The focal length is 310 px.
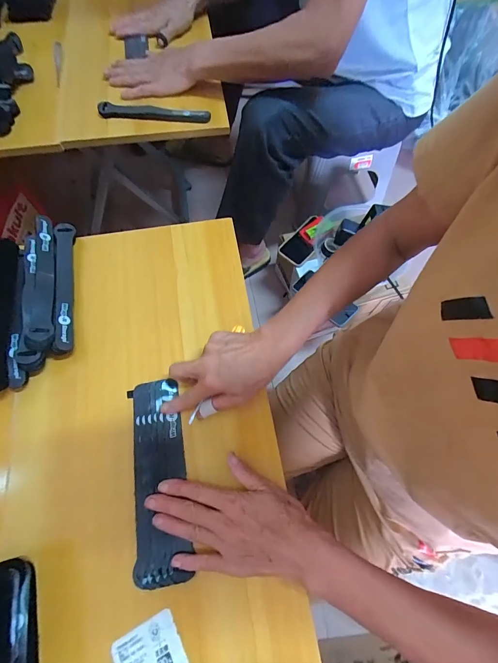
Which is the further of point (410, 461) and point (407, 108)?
point (407, 108)

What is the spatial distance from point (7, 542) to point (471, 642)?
42.8 centimetres

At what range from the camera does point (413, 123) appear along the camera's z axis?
0.73 m

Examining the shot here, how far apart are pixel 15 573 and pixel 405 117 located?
1003 mm

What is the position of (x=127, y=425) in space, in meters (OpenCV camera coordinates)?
(-0.141, 0.110, 0.357)

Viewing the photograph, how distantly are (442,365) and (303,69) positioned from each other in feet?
1.84

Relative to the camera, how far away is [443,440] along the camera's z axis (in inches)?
9.57

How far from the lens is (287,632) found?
0.983ft

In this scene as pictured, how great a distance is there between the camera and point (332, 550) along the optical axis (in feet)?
0.89

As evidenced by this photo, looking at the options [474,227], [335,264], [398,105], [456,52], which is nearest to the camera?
[474,227]

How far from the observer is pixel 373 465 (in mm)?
380

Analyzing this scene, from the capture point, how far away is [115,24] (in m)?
0.63

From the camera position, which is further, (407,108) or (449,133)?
(407,108)

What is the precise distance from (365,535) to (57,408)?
0.44m

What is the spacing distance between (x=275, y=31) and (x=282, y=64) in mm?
41

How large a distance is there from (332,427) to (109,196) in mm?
1105

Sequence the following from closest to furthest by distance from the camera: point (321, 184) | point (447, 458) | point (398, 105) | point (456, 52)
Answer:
point (447, 458)
point (398, 105)
point (321, 184)
point (456, 52)

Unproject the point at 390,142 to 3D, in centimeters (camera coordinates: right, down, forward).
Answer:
(35.2, -47.1, 76.3)

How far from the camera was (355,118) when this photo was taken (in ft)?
2.13

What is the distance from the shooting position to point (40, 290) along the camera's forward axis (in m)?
0.39

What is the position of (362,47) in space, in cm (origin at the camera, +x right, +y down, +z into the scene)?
(22.2, -55.6, 59.9)

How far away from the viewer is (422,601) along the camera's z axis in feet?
0.83

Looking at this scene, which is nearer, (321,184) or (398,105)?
(398,105)
